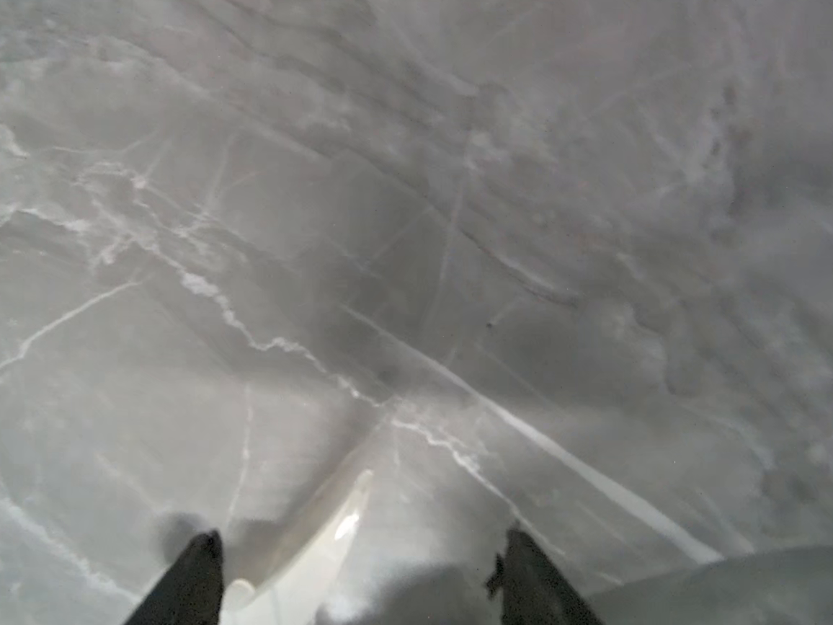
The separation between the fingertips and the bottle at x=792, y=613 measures 122 millimetres.
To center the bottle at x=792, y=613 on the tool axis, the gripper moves 115 millimetres right and 40 millimetres down.
